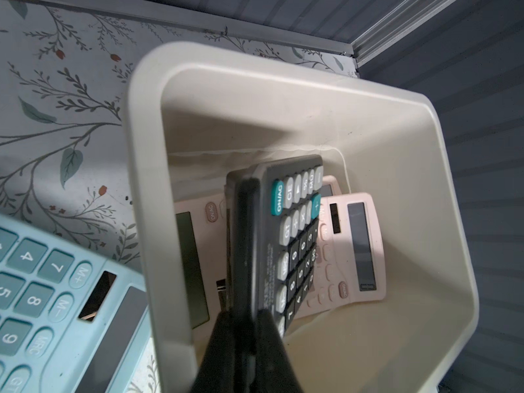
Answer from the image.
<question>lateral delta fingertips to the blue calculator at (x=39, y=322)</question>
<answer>0.132 m left</answer>
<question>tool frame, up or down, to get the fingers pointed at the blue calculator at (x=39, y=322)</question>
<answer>down</answer>
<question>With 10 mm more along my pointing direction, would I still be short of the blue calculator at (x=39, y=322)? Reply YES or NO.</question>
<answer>YES</answer>
